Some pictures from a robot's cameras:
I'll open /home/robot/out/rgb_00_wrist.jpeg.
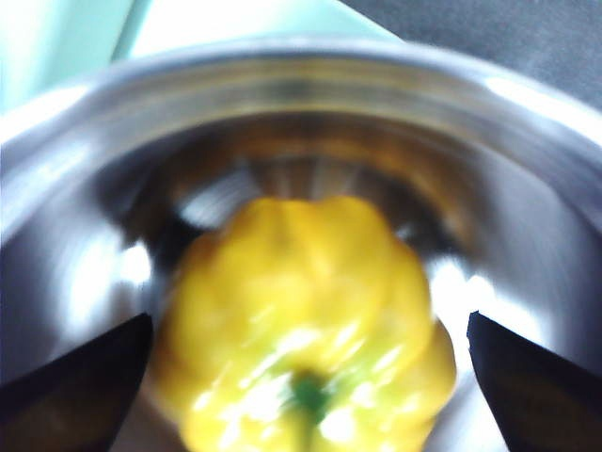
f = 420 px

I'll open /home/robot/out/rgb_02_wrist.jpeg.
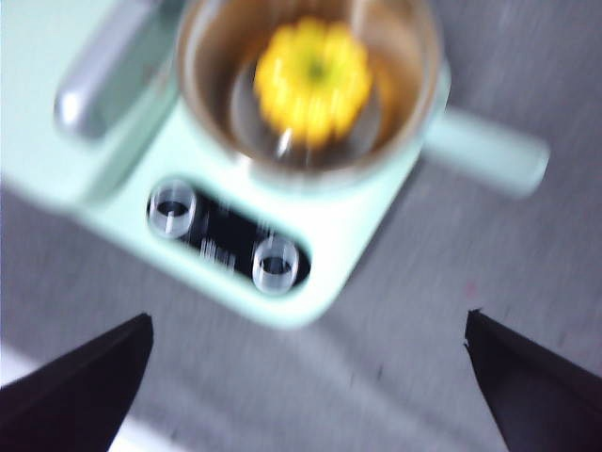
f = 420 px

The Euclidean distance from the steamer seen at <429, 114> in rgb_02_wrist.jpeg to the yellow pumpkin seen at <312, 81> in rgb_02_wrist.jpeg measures 8.2 cm.
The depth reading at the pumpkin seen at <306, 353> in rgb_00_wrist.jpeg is 9.4 cm.
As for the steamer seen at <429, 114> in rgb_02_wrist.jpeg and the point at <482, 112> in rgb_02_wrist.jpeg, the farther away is the point at <482, 112> in rgb_02_wrist.jpeg.
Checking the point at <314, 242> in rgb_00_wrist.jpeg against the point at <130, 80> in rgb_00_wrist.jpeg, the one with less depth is the point at <314, 242> in rgb_00_wrist.jpeg.
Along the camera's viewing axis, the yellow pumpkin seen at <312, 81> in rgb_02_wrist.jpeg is 28.1 cm out.
